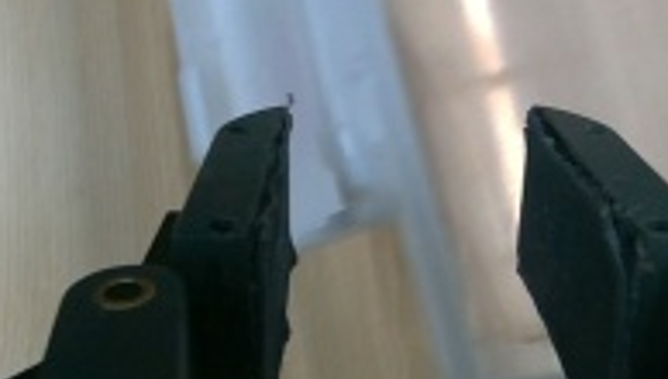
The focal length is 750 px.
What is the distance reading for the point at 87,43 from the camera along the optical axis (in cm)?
21.4

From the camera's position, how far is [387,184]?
10.8cm

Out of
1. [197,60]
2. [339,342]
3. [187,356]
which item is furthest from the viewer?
[339,342]

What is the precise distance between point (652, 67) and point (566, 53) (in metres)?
0.024

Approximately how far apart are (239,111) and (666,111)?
0.403 ft

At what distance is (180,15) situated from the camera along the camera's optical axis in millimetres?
160

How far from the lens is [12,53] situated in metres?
0.214

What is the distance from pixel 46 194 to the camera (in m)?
0.207

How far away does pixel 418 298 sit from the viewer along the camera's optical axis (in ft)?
0.652

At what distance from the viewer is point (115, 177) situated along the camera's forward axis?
0.207 m

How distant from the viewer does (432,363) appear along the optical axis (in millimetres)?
196

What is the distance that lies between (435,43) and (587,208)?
5.34 inches

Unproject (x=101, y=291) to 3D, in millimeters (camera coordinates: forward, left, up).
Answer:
(70, 21, -9)

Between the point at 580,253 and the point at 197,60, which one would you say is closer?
the point at 580,253

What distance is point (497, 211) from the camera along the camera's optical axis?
20.1 cm

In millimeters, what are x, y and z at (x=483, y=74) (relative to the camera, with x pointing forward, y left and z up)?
(208, -42, 33)

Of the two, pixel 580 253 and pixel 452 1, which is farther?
pixel 452 1

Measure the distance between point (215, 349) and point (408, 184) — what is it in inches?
1.66

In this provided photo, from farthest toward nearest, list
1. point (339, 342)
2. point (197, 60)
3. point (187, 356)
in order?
point (339, 342) > point (197, 60) > point (187, 356)

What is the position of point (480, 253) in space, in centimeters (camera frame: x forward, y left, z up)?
(20.0, -3.9, -1.6)

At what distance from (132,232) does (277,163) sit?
4.77 inches
